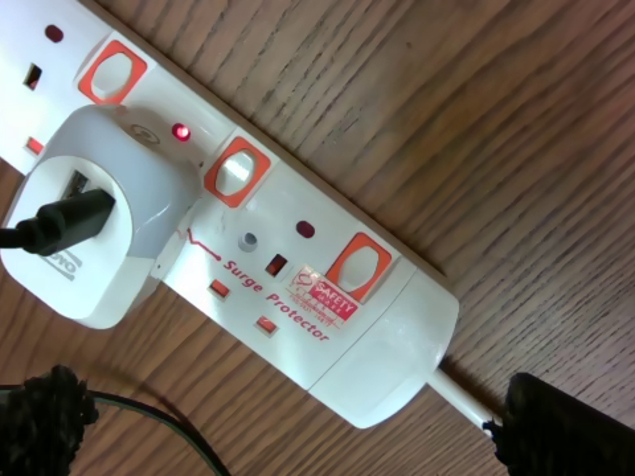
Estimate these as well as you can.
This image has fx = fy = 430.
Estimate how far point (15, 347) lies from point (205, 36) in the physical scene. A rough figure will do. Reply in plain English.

186 millimetres

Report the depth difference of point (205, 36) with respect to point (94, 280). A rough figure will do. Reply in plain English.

It's 26 millimetres deeper.

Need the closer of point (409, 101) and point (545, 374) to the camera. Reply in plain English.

Looks like point (409, 101).

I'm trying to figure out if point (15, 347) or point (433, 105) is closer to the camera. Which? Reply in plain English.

Going with point (433, 105).

